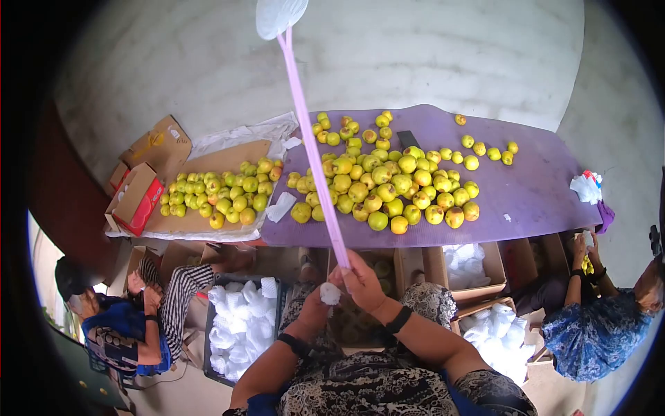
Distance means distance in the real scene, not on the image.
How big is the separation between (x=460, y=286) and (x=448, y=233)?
13.35 inches

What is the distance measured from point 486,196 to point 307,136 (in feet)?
2.340

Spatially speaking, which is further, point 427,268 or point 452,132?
point 452,132

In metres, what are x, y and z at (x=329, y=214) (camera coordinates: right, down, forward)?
(-0.039, -0.001, 0.357)

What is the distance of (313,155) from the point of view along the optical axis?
0.322 metres

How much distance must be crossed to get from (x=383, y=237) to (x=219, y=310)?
0.672 meters

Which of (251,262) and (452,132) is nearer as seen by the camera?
(452,132)

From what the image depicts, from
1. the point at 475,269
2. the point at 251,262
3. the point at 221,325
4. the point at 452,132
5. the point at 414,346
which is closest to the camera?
the point at 414,346

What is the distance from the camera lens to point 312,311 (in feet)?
1.453

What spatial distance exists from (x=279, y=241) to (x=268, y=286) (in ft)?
0.586

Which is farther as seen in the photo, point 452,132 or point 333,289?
point 452,132

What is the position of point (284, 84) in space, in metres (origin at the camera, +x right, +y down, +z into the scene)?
(-0.354, -0.679, 0.913)

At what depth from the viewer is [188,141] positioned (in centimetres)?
116.9

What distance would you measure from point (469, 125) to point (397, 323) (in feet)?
3.665

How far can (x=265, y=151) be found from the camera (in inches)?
40.37

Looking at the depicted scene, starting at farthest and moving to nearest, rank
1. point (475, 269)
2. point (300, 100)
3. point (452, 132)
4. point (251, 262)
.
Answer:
point (251, 262), point (452, 132), point (475, 269), point (300, 100)

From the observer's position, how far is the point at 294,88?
0.278 m

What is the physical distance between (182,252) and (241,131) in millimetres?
825

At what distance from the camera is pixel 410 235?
0.649 m

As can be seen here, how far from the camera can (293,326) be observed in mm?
410

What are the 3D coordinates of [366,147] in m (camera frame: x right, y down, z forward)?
(0.063, -0.305, 0.927)

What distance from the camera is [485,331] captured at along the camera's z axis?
0.534m

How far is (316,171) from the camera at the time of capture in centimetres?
33.1
